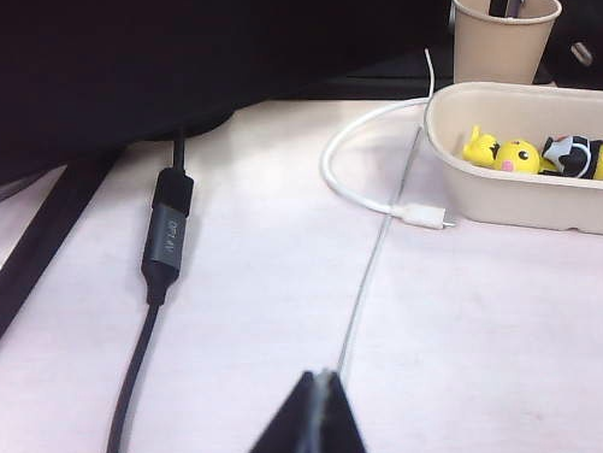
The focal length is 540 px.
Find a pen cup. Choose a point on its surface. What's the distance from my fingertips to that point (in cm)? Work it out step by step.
Where the fingertips would meet: at (322, 390), depth ~ 9.5 cm
Pen cup: at (495, 48), depth ~ 37.6 cm
Ahead = object depth - fingertip depth = 37.6 - 9.5 = 28.1 cm
Right of the fingertips ~ 9.1 cm
Down from the fingertips ~ -12.2 cm
Total distance = sqrt(ahead**2 + right**2 + down**2) = sqrt(28.1**2 + 9.1**2 + (-12.2)**2) = 32.0 cm
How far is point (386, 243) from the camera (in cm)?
31.4
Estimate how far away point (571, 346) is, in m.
0.262
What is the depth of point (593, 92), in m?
0.374
